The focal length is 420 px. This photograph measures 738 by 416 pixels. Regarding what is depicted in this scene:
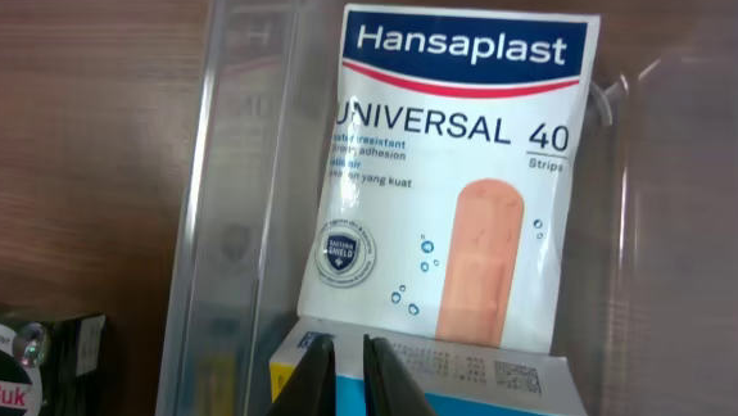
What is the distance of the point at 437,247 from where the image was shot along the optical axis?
128 mm

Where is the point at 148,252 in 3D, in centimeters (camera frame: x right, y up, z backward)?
(-10.3, -2.1, -19.2)

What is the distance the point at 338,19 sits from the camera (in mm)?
187

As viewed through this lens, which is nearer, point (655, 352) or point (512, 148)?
point (512, 148)

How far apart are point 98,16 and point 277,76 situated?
0.345 ft

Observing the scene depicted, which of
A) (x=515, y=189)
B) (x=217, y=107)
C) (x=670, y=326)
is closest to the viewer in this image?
(x=515, y=189)

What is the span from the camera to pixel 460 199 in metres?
0.127

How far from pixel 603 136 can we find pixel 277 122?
0.137 m

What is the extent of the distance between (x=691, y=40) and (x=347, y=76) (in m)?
0.140

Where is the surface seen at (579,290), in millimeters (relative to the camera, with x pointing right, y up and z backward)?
(83, -32, -165)

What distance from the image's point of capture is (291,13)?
0.191 m

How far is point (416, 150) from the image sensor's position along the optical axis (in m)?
0.130

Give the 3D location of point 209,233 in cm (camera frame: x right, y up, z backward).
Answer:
(-7.3, -1.1, -18.8)

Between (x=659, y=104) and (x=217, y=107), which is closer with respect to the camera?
(x=659, y=104)

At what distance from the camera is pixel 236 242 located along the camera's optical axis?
18.6 cm

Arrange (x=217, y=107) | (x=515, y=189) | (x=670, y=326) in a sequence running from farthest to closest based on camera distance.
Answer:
1. (x=217, y=107)
2. (x=670, y=326)
3. (x=515, y=189)

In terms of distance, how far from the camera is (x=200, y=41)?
0.645 feet

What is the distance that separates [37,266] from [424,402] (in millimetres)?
219

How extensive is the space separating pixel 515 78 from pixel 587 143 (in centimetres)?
6.3

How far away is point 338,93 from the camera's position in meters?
0.140

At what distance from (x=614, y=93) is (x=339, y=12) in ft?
0.400

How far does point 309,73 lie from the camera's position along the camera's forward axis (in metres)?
0.187
